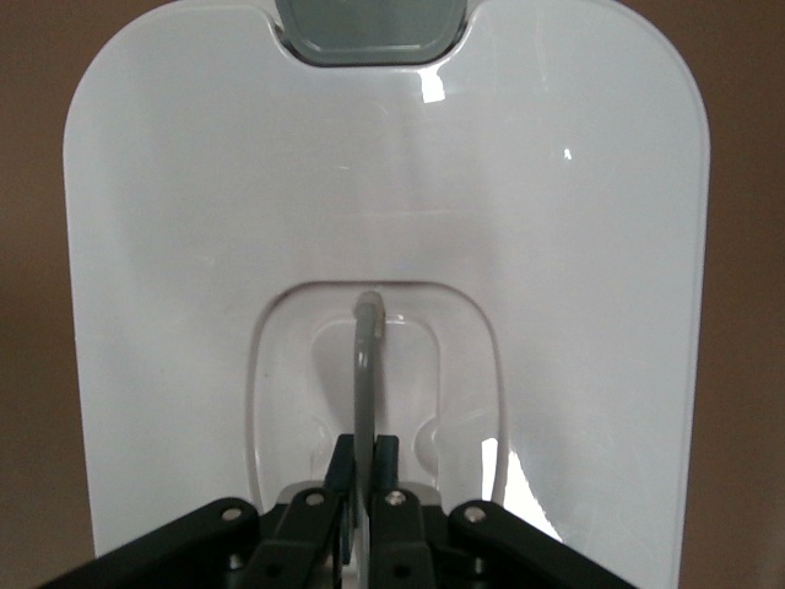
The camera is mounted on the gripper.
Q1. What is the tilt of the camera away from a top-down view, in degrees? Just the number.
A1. 9

